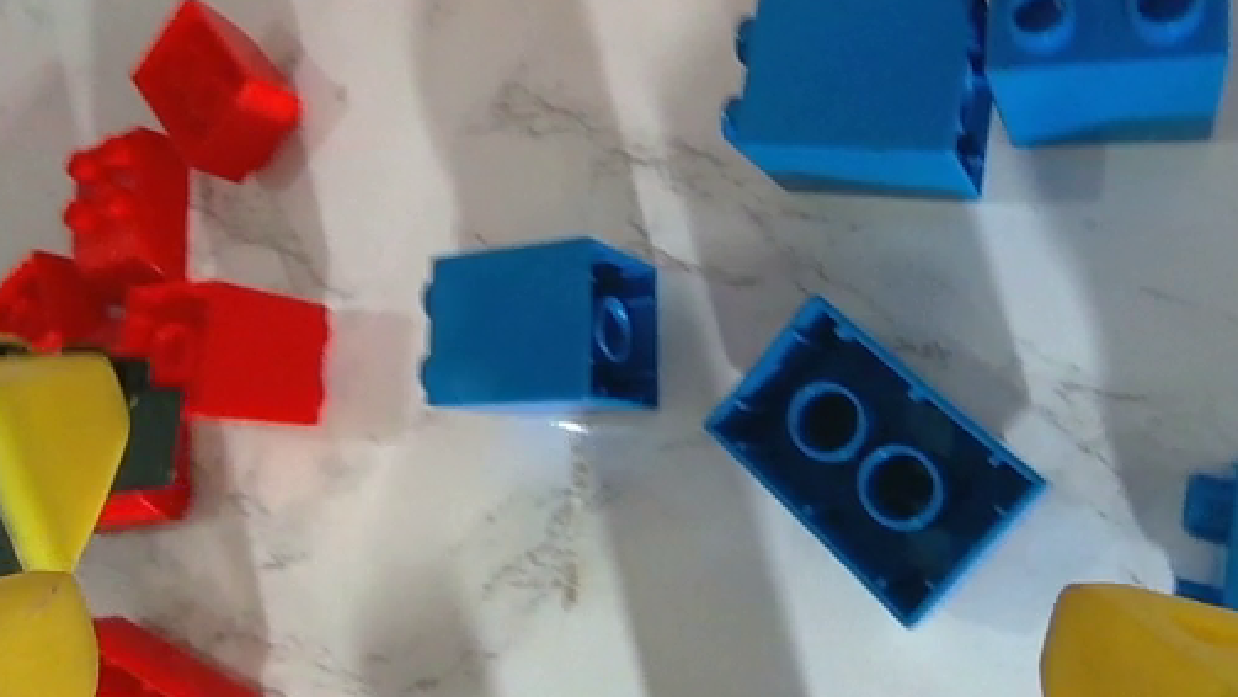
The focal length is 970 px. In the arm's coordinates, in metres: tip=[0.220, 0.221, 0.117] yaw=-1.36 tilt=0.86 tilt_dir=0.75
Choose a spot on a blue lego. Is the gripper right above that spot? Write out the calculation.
Blue lego: at (899, 483)
Where the gripper would land: (860, 587)
Offset right in the image ≈ 0.013 m
Offset up in the image ≈ 0.017 m
Image right, in the arm's axes = (cos(yaw), sin(yaw)) = (cos(-1.36), sin(-1.36)) = (0.209, -0.978)
Image up, in the arm's axes = (-sin(yaw), cos(yaw)) = (0.978, 0.209)
Move = offset right × image right + offset up × image up = 0.013 × (0.209, -0.978) + 0.017 × (0.978, 0.209) = (0.019, -0.009) m
New position = tip + move = (0.220, 0.221) + (0.019, -0.009) = (0.239, 0.212) m
Distance to move = √(0.019² + (-0.009)²) = 0.021 m
Lined up (within 0.02 m)? 0.021 ≥ 0.02, so no
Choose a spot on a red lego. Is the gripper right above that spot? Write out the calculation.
Red lego: at (210, 87)
Where the gripper would land: (860, 587)
Offset right in the image ≈ -0.164 m
Offset up in the image ≈ 0.129 m
Image right, in the arm's axes = (cos(yaw), sin(yaw)) = (cos(-1.36), sin(-1.36)) = (0.209, -0.978)
Image up, in the arm's axes = (-sin(yaw), cos(yaw)) = (0.978, 0.209)
Move = offset right × image right + offset up × image up = -0.164 × (0.209, -0.978) + 0.129 × (0.978, 0.209) = (0.092, 0.187) m
New position = tip + move = (0.220, 0.221) + (0.092, 0.187) = (0.312, 0.408) m
Distance to move = √(0.092² + 0.187²) = 0.208 m
Lined up (within 0.02 m)? 0.208 ≥ 0.02, so no
